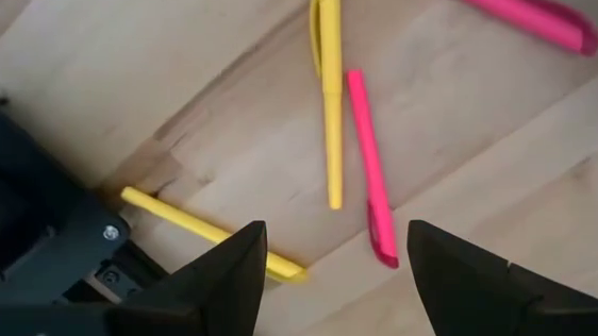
<question>What's the range from the camera to point (540,102)? Answer in a sentence.</question>
<answer>Looking through the camera, point (540,102) is about 0.203 m away.</answer>
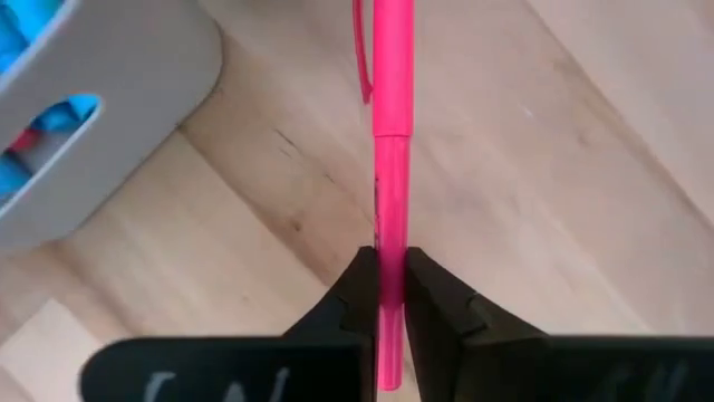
<question>What's the range from the camera to the pink marker near (393,133)? Answer in a sentence.</question>
<answer>Looking through the camera, the pink marker near (393,133) is about 0.091 m away.</answer>
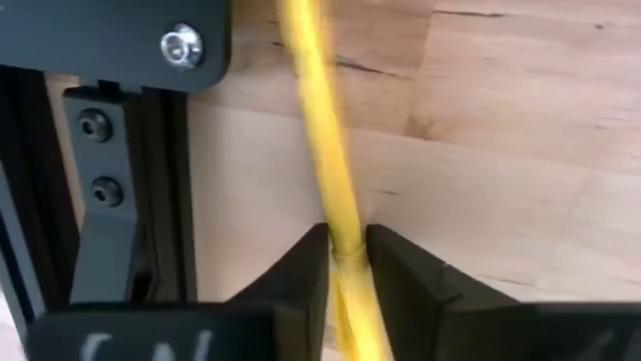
<question>What's the range from the camera to point (43,163)? Answer in a sentence.</question>
<answer>Looking through the camera, point (43,163) is about 0.120 m away.</answer>
